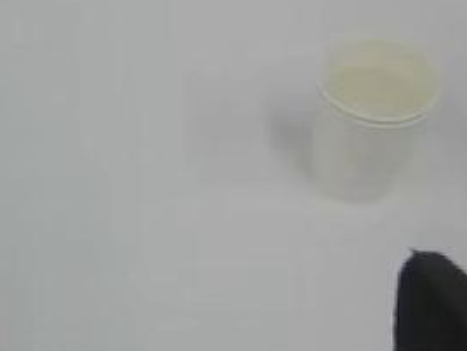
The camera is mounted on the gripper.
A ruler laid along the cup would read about 9.7 centimeters.
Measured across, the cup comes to 5.5 centimeters.
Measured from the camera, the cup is 51.4 centimeters away.
